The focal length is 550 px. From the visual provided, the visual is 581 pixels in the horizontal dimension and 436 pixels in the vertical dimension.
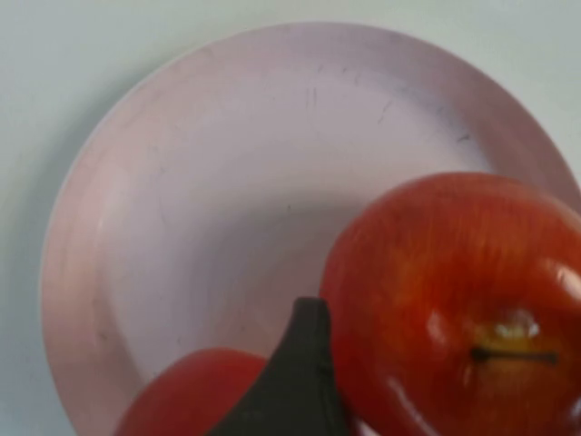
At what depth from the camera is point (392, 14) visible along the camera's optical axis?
0.209 meters

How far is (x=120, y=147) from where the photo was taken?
20.7cm

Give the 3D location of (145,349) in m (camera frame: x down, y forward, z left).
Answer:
(0.047, 0.208, 0.053)

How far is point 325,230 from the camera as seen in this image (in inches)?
7.91

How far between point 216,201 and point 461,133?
0.305ft

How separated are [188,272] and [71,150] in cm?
7.1

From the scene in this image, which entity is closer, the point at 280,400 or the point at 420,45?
the point at 280,400

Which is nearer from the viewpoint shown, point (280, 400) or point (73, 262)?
point (280, 400)

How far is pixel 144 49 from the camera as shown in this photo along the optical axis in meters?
0.219

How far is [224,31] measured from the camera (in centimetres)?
21.5

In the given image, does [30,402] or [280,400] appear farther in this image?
[30,402]

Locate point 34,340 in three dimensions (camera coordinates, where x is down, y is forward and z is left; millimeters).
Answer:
(47, 226, 103)

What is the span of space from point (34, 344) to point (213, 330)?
7.9cm

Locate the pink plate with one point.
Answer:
(228,182)

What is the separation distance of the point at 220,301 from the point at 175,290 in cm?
1.7

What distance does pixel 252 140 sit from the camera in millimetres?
204

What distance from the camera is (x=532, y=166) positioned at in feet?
0.645

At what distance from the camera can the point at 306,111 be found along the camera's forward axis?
20.2 cm
